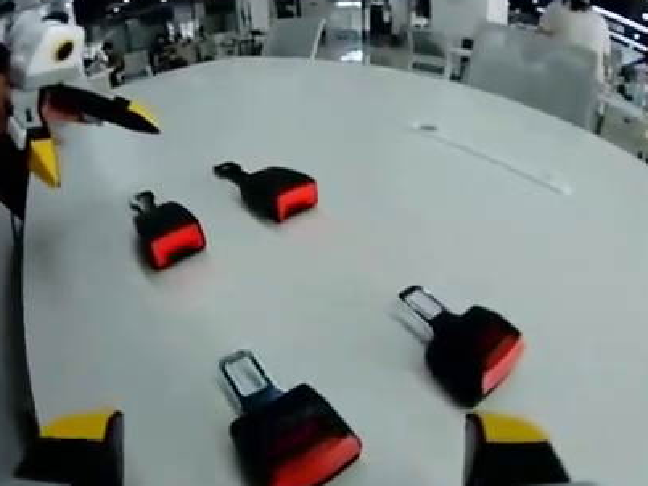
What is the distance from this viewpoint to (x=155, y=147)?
50.1 centimetres

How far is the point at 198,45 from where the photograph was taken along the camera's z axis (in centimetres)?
485.2

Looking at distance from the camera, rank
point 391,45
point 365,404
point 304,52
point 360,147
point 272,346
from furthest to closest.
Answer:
point 391,45 > point 304,52 > point 360,147 > point 272,346 > point 365,404

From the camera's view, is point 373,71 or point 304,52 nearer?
point 373,71

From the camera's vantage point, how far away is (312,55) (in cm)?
139.9

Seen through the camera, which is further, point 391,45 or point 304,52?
point 391,45

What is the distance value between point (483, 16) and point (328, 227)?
521.8cm

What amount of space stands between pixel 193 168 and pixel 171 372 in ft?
1.003

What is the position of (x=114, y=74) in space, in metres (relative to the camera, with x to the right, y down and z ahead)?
(-2.824, -2.457, 3.697)

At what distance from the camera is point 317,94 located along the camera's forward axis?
0.748 meters

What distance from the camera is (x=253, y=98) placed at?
28.64 inches

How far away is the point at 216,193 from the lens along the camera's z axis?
1.167ft

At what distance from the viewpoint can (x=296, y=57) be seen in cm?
146.5

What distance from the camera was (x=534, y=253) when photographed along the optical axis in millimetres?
279

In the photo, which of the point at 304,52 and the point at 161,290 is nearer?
the point at 161,290

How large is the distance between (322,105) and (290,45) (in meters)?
1.128

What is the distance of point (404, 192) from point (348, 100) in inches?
16.49

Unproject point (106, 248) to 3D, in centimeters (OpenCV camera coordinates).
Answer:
(-20.7, 0.2, 28.0)

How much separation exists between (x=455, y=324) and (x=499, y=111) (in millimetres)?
750

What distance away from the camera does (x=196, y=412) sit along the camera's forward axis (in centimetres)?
16.1

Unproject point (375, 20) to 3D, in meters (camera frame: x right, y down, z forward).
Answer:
(1.074, -4.107, 5.269)

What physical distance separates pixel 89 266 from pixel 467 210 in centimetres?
37.5

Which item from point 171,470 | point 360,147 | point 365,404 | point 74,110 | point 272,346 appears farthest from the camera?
point 360,147
